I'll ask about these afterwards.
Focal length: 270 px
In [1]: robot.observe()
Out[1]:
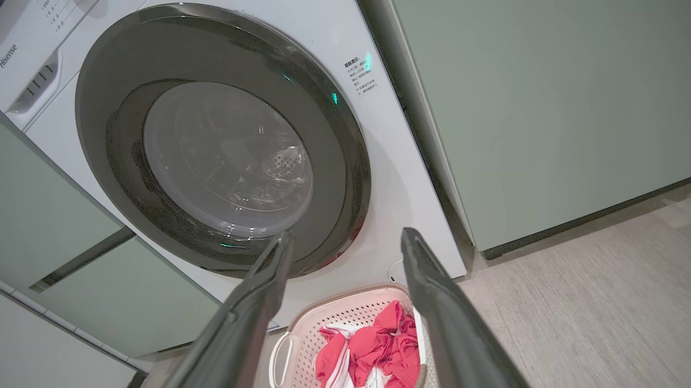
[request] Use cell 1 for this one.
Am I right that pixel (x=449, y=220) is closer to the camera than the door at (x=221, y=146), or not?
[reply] no
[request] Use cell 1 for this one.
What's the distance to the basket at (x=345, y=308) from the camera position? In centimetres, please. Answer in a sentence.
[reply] The basket at (x=345, y=308) lies at roughly 59.1 cm from the camera.
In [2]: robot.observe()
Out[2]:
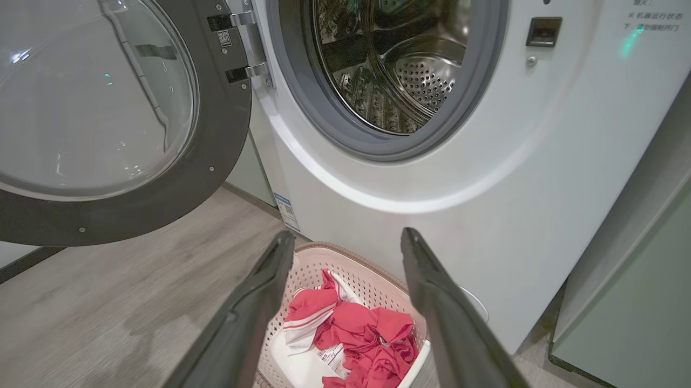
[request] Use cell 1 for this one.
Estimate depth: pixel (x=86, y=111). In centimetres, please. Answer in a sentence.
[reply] Pixel (x=86, y=111) has a depth from the camera of 39.4 cm.
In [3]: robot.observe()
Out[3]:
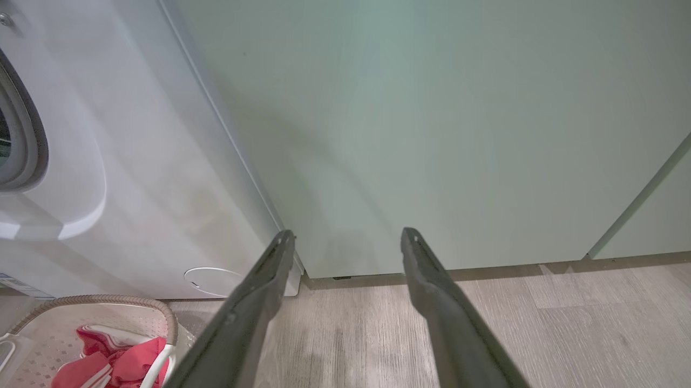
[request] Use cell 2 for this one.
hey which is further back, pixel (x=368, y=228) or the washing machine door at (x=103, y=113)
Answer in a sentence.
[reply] Of pixel (x=368, y=228) and the washing machine door at (x=103, y=113), the more remote from the camera is pixel (x=368, y=228).
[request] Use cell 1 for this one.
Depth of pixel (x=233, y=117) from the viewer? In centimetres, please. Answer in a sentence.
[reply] Along the camera's viewing axis, pixel (x=233, y=117) is 43.8 cm out.
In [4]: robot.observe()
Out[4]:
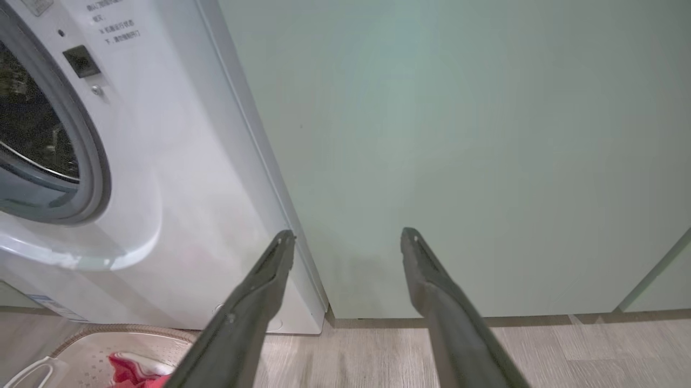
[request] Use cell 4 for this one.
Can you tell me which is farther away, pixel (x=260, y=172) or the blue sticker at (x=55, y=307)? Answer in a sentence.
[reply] Of pixel (x=260, y=172) and the blue sticker at (x=55, y=307), the camera is farther from the blue sticker at (x=55, y=307).
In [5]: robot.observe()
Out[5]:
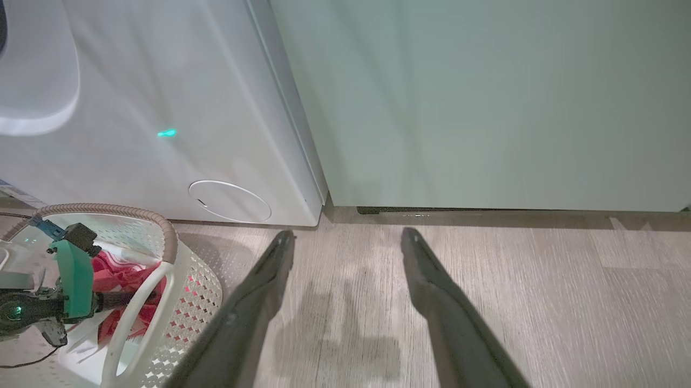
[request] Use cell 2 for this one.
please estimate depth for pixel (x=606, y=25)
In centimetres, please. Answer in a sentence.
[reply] The scene depth at pixel (x=606, y=25) is 17.0 cm.
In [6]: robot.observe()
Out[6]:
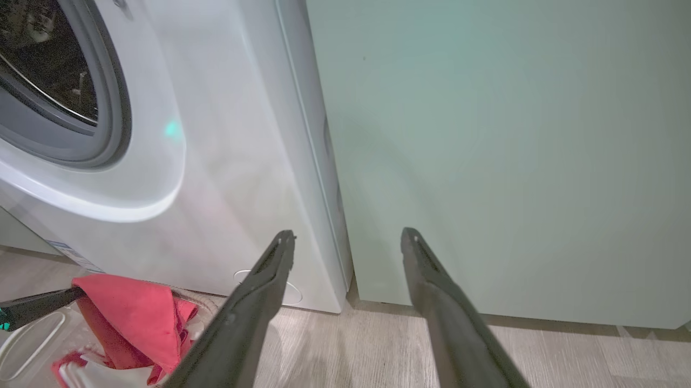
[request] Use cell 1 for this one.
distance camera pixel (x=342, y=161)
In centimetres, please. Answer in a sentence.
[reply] Pixel (x=342, y=161) sits 40.4 cm from the camera.
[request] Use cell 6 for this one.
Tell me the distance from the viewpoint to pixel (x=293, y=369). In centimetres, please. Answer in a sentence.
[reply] From the lens, pixel (x=293, y=369) is about 41.4 cm away.
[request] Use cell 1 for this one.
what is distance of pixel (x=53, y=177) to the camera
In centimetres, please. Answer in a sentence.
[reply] Along the camera's viewing axis, pixel (x=53, y=177) is 48.4 cm out.
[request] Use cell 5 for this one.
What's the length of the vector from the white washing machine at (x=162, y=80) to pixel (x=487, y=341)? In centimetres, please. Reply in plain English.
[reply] Straight-line distance, the white washing machine at (x=162, y=80) to pixel (x=487, y=341): 26.0 cm.
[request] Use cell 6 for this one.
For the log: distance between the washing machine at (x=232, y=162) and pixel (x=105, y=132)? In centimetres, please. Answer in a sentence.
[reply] Between the washing machine at (x=232, y=162) and pixel (x=105, y=132), the distance is 15.8 cm.
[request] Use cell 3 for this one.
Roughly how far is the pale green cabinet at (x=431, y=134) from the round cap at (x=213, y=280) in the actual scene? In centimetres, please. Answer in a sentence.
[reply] Taking depth into account, the pale green cabinet at (x=431, y=134) and the round cap at (x=213, y=280) are 39.6 cm apart.
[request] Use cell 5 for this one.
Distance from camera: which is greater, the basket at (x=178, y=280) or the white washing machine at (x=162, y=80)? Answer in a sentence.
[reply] When the basket at (x=178, y=280) and the white washing machine at (x=162, y=80) are compared by camera distance, the farther is the basket.
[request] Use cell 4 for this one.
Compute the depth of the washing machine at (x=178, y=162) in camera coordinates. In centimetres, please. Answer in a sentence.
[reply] The camera sees the washing machine at (x=178, y=162) at a depth of 23.7 cm.
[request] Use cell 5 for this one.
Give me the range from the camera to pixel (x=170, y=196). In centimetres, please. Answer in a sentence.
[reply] Looking through the camera, pixel (x=170, y=196) is about 37.7 cm away.
